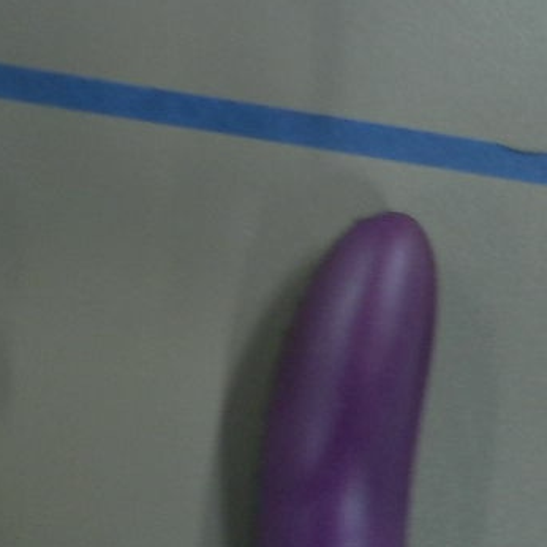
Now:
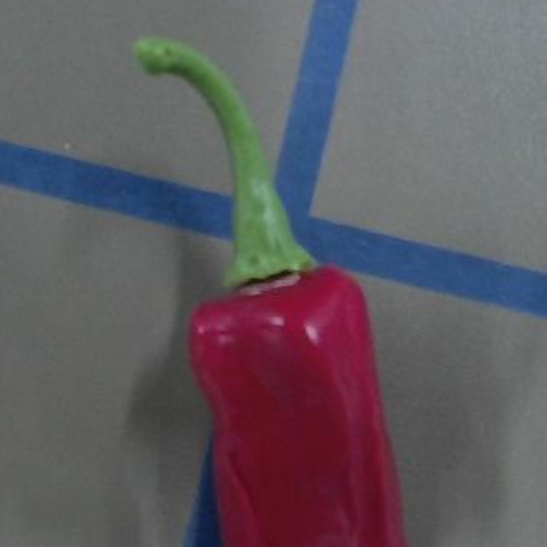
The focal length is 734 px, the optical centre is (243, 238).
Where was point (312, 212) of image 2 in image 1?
out of view
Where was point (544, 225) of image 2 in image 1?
out of view
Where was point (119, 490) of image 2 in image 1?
out of view
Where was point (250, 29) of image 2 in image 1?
out of view
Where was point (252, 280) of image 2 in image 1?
out of view
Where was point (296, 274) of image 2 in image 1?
out of view
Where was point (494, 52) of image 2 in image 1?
out of view
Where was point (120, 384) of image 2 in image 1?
out of view
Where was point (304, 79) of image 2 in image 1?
out of view
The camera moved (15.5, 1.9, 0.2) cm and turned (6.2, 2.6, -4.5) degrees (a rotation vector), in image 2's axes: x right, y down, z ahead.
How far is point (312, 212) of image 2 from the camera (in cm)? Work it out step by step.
In image 1: out of view, so can't triangulate
Estimated depth: about 16.8 cm
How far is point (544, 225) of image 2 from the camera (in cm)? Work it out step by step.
In image 1: out of view, so can't triangulate
Estimated depth: about 16.6 cm
